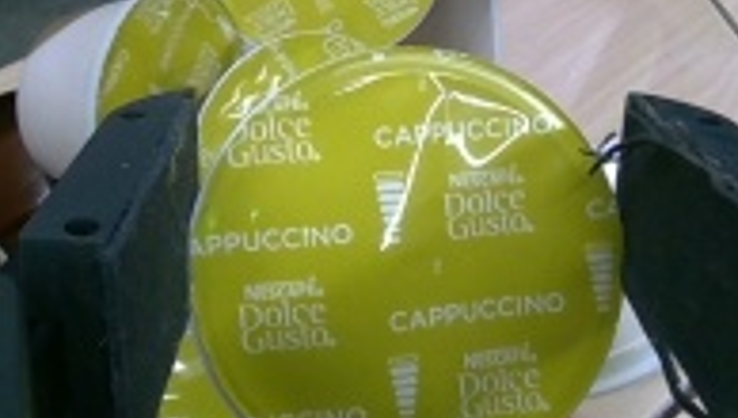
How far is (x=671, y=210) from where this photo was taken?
0.090 metres

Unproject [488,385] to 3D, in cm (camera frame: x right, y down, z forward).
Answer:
(1.3, 2.0, 9.6)

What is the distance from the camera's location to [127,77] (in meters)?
0.150

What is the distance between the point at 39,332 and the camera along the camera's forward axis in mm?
70

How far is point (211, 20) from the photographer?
0.555 ft

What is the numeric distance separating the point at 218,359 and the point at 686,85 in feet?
0.407

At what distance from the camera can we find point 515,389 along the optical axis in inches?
3.81

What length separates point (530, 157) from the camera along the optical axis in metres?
0.097

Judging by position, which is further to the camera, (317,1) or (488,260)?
(317,1)

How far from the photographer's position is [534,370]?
97 mm

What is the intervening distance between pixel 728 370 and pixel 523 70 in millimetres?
134

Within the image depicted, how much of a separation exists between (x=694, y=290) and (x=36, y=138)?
126 millimetres

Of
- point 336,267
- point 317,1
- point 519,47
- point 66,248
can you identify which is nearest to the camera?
point 66,248

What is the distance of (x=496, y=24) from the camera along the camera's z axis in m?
0.197

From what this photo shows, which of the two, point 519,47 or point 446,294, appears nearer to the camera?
point 446,294

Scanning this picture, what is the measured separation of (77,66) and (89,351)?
9.2 cm

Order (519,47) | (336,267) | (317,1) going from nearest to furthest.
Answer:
(336,267) → (317,1) → (519,47)

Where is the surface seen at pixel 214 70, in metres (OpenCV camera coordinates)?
(-0.033, -0.030, 0.173)

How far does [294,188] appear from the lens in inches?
3.70

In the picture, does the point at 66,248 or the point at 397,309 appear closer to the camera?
the point at 66,248

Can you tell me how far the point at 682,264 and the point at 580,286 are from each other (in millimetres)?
13

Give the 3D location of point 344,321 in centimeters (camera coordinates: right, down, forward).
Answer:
(-0.3, 1.2, 9.4)

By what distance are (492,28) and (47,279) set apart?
14.8 centimetres
